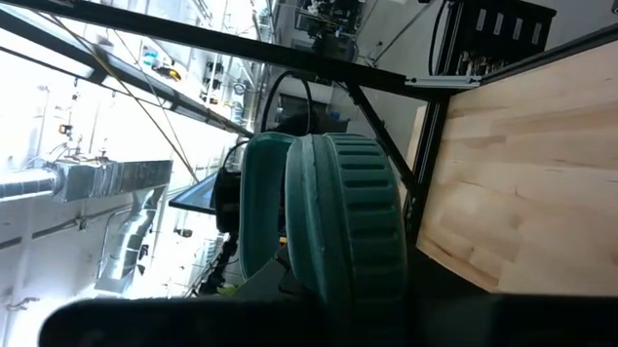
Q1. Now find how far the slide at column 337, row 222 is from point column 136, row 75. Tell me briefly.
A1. Around 2.65m, point to point.

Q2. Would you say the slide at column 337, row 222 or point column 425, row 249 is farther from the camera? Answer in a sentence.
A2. I'd go with point column 425, row 249.

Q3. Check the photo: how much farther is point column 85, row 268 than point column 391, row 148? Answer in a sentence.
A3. My estimate is 2.69m.

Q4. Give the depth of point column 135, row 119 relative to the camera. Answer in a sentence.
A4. The depth is 3.42m.

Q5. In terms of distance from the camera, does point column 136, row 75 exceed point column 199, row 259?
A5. No.

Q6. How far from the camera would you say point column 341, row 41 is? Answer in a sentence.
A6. It's 5.20m away.

